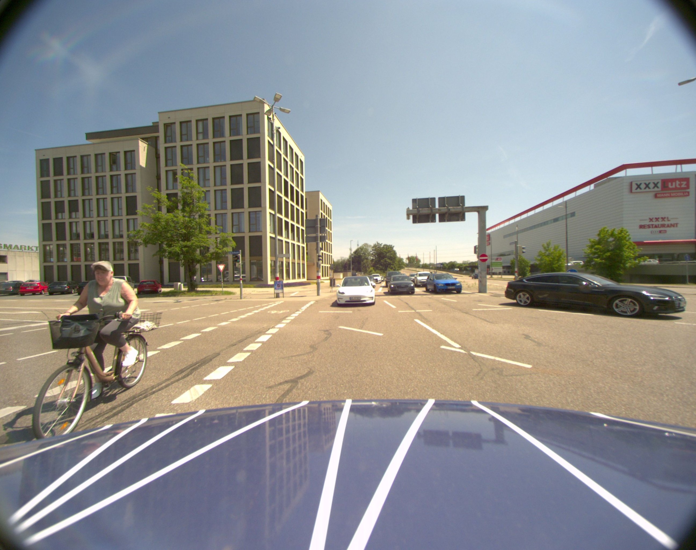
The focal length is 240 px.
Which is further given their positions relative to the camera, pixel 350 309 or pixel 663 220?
pixel 663 220

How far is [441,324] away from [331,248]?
67811mm

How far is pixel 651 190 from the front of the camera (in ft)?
214

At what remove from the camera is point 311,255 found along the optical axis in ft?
209

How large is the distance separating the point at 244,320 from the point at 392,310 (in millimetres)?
6014

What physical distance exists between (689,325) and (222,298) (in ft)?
77.5

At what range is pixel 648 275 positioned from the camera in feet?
114

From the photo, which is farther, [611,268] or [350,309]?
[611,268]

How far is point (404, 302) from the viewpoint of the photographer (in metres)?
13.7

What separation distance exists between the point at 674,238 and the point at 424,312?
3975 inches

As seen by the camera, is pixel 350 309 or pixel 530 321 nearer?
pixel 530 321

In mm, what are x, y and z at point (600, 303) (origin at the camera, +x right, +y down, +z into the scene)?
(8030, 820, 7829)

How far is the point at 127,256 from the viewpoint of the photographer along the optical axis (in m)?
38.4

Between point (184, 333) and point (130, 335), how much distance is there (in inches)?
193

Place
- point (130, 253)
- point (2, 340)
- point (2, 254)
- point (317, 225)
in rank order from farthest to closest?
point (2, 254)
point (130, 253)
point (317, 225)
point (2, 340)

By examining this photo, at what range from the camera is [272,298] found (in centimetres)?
1872

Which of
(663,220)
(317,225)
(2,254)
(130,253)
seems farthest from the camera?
(663,220)

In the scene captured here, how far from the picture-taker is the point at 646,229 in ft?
217

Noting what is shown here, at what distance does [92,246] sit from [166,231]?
103 feet

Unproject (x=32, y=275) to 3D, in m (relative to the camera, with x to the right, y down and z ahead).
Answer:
(-68.52, -0.44, 52.85)

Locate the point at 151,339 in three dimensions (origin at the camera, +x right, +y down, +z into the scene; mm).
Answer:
(-2950, 919, 3641)

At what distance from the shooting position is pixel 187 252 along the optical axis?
23.0 metres

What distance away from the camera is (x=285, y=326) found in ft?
26.0
